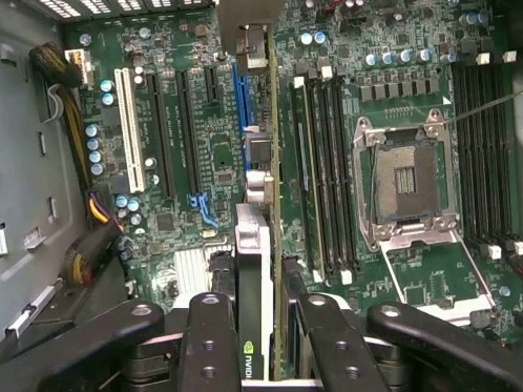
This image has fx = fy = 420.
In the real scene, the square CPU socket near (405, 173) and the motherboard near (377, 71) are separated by 8.0 cm, point to point.
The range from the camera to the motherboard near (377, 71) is 30.6 cm.
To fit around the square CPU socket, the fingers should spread 4.8 cm.
